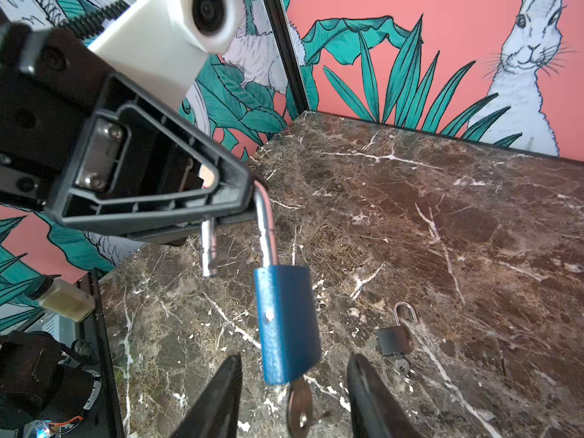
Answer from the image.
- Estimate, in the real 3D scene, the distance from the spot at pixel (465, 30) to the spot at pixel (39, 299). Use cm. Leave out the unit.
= 85.6
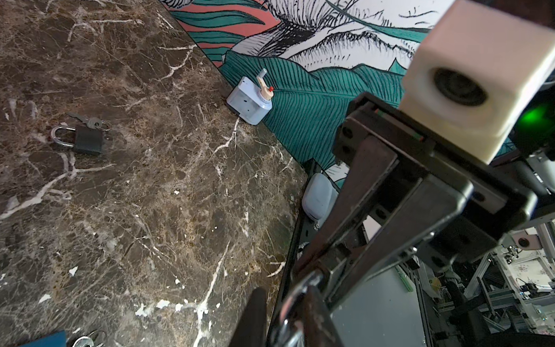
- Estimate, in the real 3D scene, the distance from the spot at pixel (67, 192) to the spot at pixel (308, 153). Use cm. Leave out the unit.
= 57.0
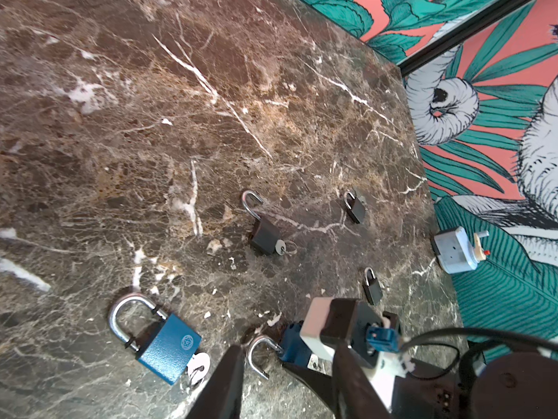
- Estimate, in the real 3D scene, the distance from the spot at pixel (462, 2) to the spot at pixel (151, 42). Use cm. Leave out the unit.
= 68.9
